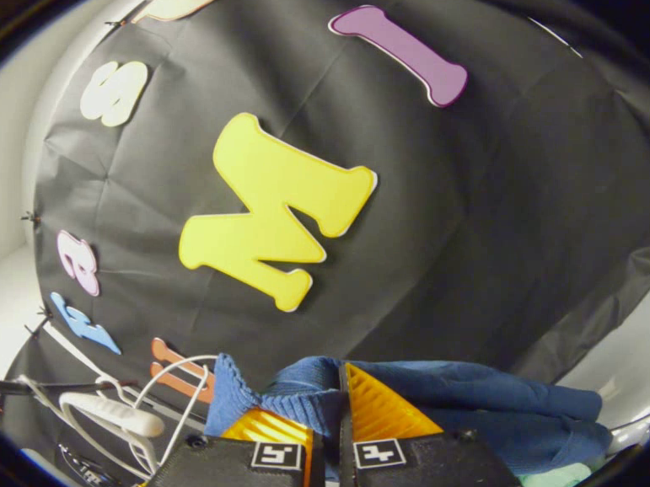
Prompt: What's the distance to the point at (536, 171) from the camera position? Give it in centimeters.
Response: Estimated at 42.9 centimeters.

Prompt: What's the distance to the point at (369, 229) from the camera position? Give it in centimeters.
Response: Estimated at 46.9 centimeters.

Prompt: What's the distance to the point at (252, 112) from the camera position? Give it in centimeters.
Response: Estimated at 40.4 centimeters.

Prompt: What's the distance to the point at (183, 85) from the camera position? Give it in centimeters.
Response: Estimated at 38.9 centimeters.

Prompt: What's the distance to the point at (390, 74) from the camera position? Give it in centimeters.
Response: Estimated at 37.0 centimeters.

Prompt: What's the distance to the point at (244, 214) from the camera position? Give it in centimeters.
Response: Estimated at 45.7 centimeters.

